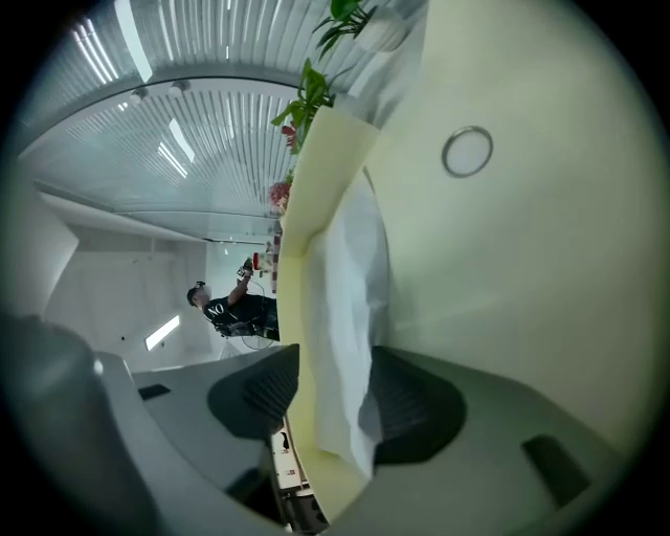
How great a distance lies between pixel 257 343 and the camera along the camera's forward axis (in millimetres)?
2968

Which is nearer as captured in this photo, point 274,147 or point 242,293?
point 274,147

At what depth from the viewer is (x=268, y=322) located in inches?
60.12

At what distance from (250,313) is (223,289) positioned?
9.228 ft

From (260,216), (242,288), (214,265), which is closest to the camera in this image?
(260,216)

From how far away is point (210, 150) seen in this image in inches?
14.29

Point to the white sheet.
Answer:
(345, 315)

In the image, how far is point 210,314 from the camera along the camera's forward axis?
1.277 m

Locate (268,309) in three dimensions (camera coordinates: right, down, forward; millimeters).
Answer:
(-682, 435, 1506)

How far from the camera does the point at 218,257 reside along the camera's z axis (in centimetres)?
337.1

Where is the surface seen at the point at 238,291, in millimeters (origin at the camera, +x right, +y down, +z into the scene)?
(-984, 253, 1440)

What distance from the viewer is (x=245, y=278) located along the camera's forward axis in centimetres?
150.5

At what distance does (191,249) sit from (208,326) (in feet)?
6.645

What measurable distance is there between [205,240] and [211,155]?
149.77 inches

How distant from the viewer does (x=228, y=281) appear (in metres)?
3.495

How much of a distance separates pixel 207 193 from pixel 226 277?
349.8 centimetres

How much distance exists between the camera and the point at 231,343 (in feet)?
12.022

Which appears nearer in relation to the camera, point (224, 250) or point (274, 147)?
point (274, 147)
